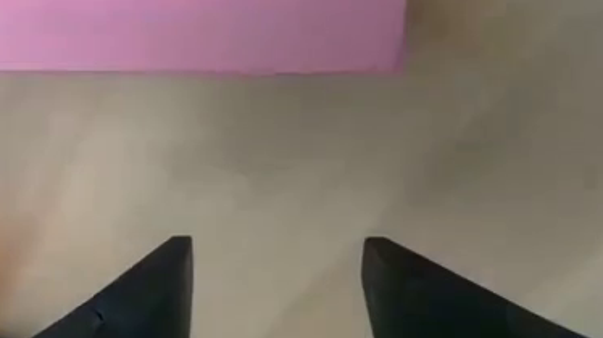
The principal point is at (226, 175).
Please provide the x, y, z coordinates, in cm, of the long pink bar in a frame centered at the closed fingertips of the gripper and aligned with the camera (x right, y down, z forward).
(-0.9, -4.3, -3.2)
